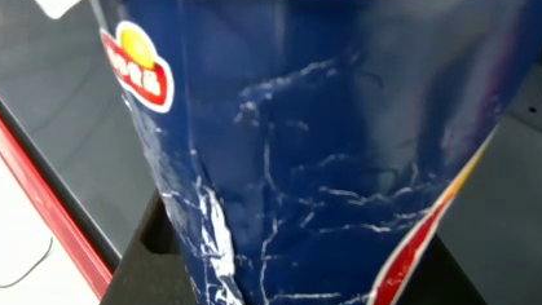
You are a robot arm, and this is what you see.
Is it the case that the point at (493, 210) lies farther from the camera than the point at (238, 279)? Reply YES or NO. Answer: YES.
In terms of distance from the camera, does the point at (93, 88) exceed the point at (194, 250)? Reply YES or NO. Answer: YES.
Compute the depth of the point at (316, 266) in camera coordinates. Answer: From the lens, the point at (316, 266) is about 2.5 inches away.
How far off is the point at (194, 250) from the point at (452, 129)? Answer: The distance of the point at (452, 129) from the point at (194, 250) is about 1.6 inches.
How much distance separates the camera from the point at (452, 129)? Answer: The point at (452, 129) appears at a camera distance of 2.2 inches.
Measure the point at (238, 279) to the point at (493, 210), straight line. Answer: The distance separating the point at (238, 279) and the point at (493, 210) is roughly 12.0 inches.
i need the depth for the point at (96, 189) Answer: The point at (96, 189) sits 12.9 inches from the camera.
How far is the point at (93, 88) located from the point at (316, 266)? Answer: The direct distance between the point at (93, 88) and the point at (316, 266) works out to 14.9 inches.
